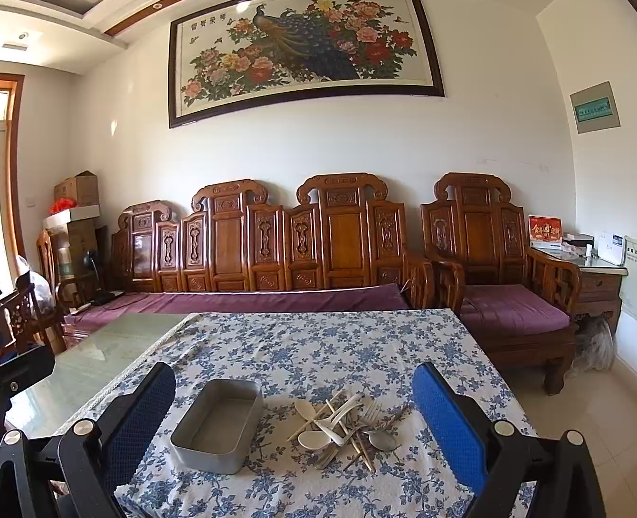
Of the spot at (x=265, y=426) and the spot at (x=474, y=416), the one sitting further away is the spot at (x=265, y=426).
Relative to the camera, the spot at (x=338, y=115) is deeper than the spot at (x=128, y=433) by 155.3 cm.
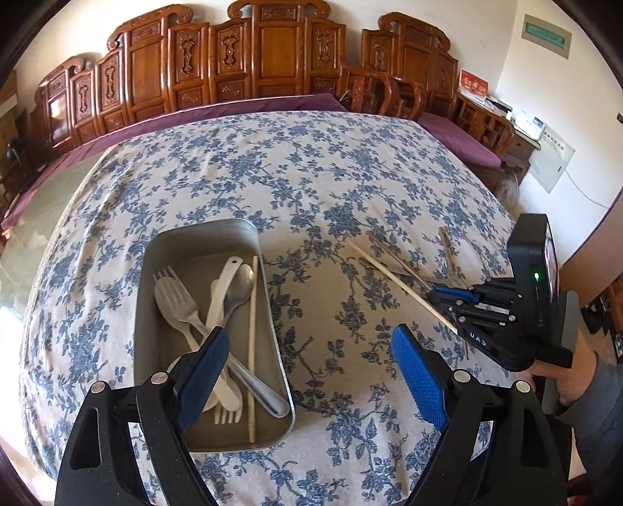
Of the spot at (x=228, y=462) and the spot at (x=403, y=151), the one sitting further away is the spot at (x=403, y=151).
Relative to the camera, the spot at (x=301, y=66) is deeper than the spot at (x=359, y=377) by 71.0 cm.
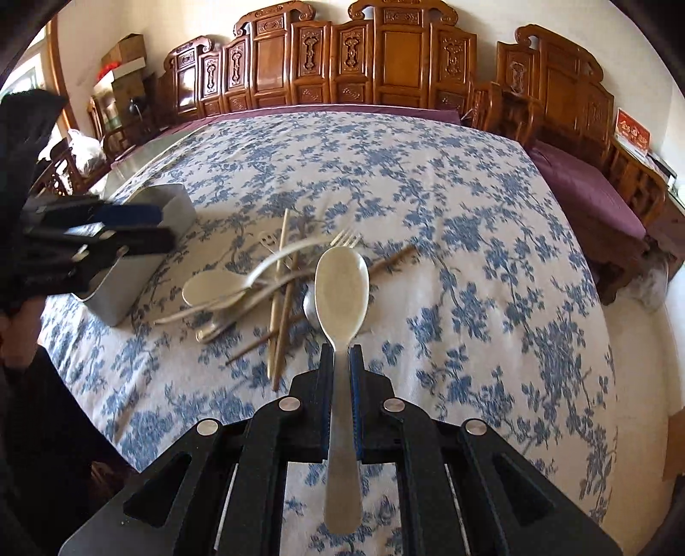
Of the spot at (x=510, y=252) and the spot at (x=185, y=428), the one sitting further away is the spot at (x=510, y=252).
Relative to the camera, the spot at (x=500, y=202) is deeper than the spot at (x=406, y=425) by 24.4 cm.
